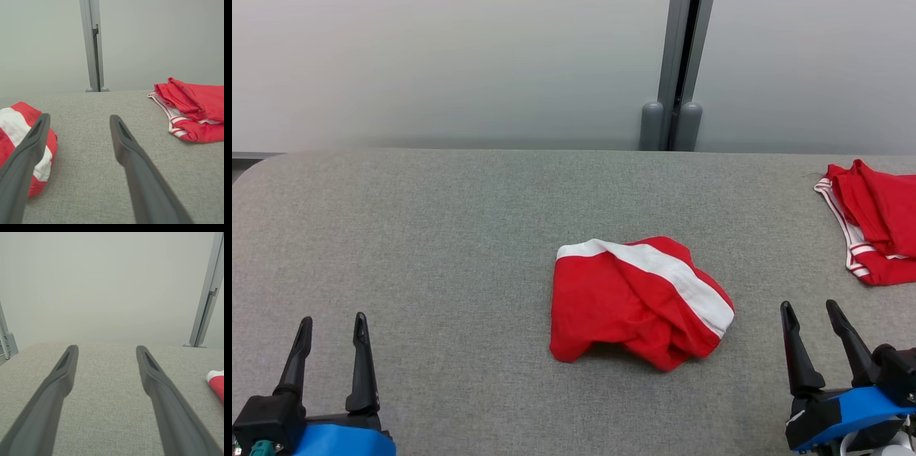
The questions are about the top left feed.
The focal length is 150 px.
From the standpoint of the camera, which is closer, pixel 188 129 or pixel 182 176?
pixel 182 176

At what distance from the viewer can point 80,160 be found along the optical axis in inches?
8.27

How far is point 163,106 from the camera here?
32.3 cm

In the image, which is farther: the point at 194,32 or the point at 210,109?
the point at 194,32

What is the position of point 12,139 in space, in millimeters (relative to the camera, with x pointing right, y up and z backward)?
(-118, -33, -160)

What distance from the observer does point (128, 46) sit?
1.967 ft

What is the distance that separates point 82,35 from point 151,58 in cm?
28.2

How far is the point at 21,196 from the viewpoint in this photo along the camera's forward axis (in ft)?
0.18

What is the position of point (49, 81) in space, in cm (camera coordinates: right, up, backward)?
(-29.9, 14.8, -68.2)

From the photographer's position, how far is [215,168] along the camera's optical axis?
208mm

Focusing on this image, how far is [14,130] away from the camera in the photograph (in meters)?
0.16

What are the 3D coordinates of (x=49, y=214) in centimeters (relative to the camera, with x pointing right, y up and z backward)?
(-6.8, -11.2, -15.4)

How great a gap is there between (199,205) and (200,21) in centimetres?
58.9

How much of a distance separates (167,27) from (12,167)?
641mm

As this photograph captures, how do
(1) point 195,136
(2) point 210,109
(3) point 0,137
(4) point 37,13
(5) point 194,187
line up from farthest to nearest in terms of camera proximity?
1. (4) point 37,13
2. (2) point 210,109
3. (1) point 195,136
4. (5) point 194,187
5. (3) point 0,137

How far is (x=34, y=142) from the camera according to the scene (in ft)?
0.24

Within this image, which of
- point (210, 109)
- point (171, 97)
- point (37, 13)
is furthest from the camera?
point (37, 13)

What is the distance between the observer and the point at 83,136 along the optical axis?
0.816 ft

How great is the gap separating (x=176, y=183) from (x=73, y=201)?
4.71 inches

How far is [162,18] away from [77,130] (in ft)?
1.67

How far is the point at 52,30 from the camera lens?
1.836 feet

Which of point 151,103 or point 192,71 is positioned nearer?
point 151,103

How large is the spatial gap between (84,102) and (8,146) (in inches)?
8.42
